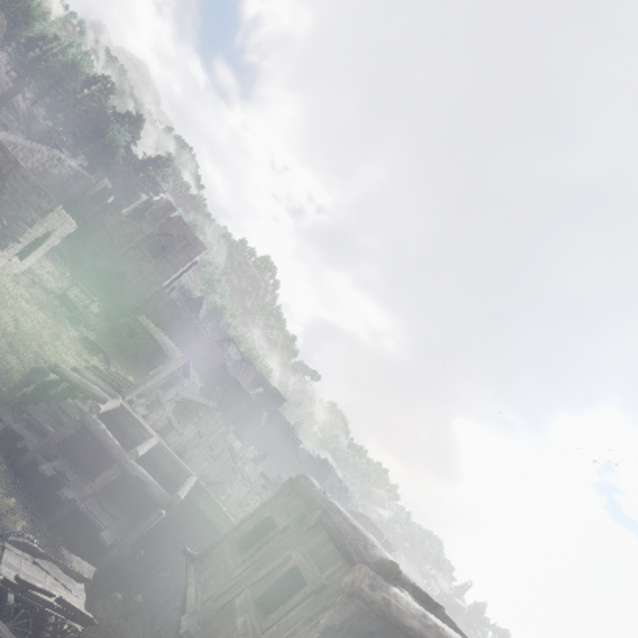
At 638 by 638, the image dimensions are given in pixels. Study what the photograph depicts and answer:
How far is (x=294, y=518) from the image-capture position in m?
8.76

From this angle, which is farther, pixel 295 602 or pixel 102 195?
pixel 102 195

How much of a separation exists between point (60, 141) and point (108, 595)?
50374mm

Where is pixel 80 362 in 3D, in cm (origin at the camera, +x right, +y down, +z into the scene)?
(-1626, 303, 3218)

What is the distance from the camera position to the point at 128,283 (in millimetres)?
49477

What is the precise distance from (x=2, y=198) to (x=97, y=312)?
1589 cm

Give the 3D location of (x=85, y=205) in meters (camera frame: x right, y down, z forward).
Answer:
(-23.02, -10.81, 48.51)

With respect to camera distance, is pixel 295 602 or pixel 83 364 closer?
pixel 295 602

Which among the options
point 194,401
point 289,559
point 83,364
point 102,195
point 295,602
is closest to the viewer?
point 295,602

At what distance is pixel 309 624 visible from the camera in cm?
601

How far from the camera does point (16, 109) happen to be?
243ft

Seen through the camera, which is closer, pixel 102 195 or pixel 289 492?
pixel 289 492

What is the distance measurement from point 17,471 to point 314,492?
1292 centimetres

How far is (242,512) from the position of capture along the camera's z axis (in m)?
20.8

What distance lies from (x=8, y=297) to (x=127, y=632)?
2129 centimetres

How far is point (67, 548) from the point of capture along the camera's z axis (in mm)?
16267

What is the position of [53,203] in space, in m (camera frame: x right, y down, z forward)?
(-15.72, -6.63, 29.10)

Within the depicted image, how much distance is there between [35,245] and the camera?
32.1 meters

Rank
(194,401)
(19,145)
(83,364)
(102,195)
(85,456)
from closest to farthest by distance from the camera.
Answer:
1. (85,456)
2. (194,401)
3. (83,364)
4. (19,145)
5. (102,195)

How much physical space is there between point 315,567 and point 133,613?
572 inches

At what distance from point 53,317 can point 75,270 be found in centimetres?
1382

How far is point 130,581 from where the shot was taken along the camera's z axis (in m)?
18.2

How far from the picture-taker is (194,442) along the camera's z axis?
21.7 meters
